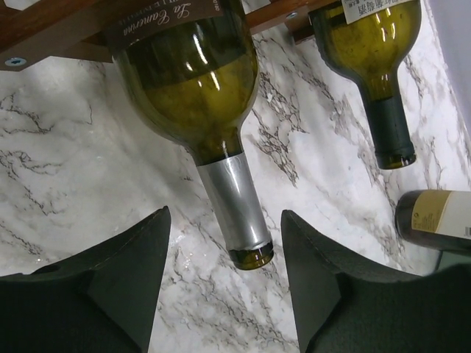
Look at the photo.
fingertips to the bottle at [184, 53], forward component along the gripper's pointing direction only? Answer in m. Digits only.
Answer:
0.044
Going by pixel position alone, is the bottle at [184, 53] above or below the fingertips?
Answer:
above
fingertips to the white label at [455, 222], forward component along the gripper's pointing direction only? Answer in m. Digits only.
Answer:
0.084
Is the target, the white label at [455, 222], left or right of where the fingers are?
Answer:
right
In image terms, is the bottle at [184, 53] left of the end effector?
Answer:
yes
